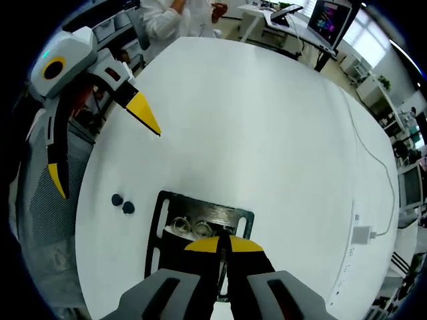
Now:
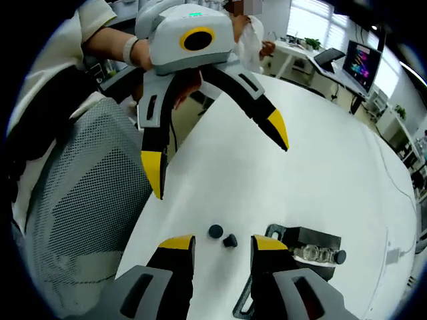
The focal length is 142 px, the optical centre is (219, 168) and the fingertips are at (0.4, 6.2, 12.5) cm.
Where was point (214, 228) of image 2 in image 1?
[114, 197]
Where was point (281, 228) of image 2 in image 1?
[171, 194]
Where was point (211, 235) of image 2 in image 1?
[113, 203]
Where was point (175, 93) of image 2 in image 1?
[68, 105]
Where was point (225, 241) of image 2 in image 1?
[123, 208]
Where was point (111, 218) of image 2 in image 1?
[61, 211]
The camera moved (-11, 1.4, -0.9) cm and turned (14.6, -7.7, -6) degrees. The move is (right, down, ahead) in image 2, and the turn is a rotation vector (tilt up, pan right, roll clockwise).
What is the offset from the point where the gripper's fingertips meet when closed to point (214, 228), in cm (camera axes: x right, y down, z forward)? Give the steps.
Same point in image 1: (114, 197)
Lens distortion: too large to triangulate
Depth ≈ 16.5 cm
Right of the camera ≈ -0.7 cm
Down from the camera ≈ 7.4 cm
From the fingertips = (right, down, depth) − fingertips = (-0.7, 7.4, 16.5) − (0.4, 6.2, 12.5) = (-1.1, 1.2, 4.0) cm
If I closed now, would that point be between the fingertips? no
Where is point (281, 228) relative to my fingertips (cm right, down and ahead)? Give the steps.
Same point in image 1: (171, 194)
Lens distortion: too large to triangulate
Depth ≈ 16.9 cm
Right of the camera ≈ 8.5 cm
Down from the camera ≈ 8.2 cm
From the fingertips = (right, down, depth) − fingertips = (8.5, 8.2, 16.9) − (0.4, 6.2, 12.5) = (8.1, 2.0, 4.4) cm
If I closed now, would that point be between the fingertips? no
